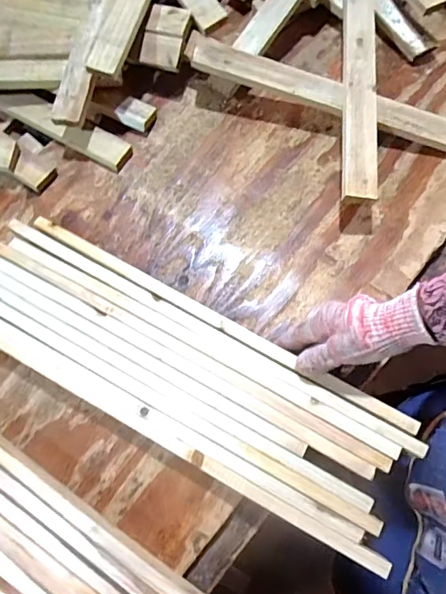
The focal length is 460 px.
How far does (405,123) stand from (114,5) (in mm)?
413

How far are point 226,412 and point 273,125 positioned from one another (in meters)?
0.398

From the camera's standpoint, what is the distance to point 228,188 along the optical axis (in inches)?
24.09

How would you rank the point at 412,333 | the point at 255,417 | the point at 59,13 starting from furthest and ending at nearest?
the point at 59,13, the point at 255,417, the point at 412,333

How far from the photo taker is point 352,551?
43.7cm

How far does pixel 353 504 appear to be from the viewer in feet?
1.478

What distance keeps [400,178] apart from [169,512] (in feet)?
1.618

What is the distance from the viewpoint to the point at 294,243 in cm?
58.4

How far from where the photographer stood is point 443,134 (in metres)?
0.595

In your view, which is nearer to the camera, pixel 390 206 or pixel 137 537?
pixel 137 537

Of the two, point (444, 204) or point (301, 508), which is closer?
point (301, 508)

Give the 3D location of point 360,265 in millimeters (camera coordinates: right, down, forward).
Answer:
(170, -39, 571)

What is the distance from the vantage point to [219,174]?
62.1 centimetres

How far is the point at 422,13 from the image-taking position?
2.098 feet

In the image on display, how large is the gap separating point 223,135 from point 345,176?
0.189 metres

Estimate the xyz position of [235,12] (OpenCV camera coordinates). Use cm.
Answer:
(1.9, -43.7, 70.6)

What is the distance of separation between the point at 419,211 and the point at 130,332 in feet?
1.289

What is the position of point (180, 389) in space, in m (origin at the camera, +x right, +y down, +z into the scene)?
(-0.046, 0.100, 0.496)

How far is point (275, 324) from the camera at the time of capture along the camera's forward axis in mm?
554

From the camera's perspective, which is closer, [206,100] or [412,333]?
[412,333]

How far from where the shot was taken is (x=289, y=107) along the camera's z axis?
64.2cm

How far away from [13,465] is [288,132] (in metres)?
0.532

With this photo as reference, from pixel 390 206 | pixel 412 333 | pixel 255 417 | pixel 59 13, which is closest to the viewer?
pixel 412 333
